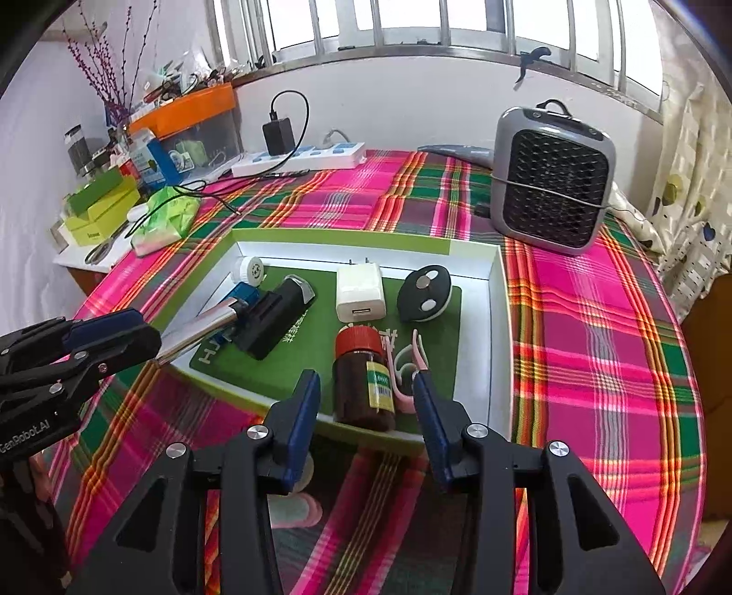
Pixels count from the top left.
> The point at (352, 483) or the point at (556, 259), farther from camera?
The point at (556, 259)
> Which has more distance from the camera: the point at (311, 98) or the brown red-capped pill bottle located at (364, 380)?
The point at (311, 98)
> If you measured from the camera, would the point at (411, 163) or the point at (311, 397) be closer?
The point at (311, 397)
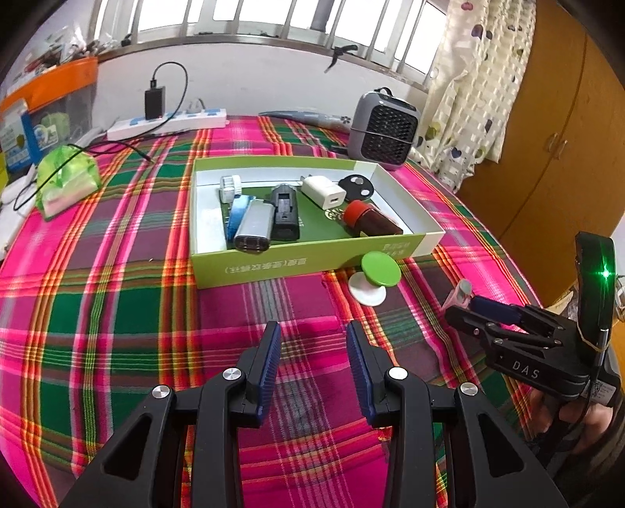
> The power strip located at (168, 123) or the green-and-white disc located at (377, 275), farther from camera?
The power strip
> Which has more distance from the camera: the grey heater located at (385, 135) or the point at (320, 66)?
The point at (320, 66)
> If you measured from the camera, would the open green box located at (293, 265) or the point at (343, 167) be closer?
The open green box located at (293, 265)
